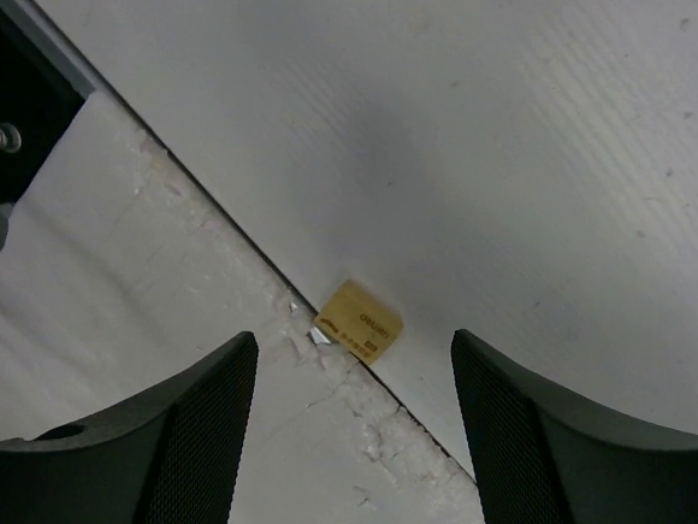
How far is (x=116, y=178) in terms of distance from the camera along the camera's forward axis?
214 mm

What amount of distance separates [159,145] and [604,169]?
0.602 ft

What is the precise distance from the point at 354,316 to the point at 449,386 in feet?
0.183

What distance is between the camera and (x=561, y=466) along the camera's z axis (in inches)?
2.64

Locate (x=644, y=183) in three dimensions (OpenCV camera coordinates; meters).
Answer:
(0.110, -0.029, 0.173)

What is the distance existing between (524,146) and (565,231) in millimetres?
37

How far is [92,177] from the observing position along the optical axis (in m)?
0.216

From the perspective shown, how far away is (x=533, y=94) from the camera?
17.2 cm

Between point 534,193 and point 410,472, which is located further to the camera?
point 410,472

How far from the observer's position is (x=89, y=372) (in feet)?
0.827

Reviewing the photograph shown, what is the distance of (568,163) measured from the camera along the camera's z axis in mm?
176

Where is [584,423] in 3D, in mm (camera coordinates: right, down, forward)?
(37, 25, 73)

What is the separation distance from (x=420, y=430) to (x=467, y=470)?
31mm

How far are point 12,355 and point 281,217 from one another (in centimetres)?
18.1

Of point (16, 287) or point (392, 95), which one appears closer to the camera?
point (392, 95)

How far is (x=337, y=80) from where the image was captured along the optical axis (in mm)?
186

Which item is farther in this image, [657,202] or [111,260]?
[111,260]

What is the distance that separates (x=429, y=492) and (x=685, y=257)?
15.4 cm

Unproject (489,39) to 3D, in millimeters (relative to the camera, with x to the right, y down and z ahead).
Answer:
(51, -81, 171)

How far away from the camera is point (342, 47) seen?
0.183 meters

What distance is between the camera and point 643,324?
0.613ft

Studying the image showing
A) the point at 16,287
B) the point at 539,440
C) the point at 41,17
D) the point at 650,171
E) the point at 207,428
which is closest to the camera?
the point at 539,440

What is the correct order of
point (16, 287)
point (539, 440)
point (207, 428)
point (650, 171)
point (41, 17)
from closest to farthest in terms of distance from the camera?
point (539, 440) < point (207, 428) < point (650, 171) < point (41, 17) < point (16, 287)
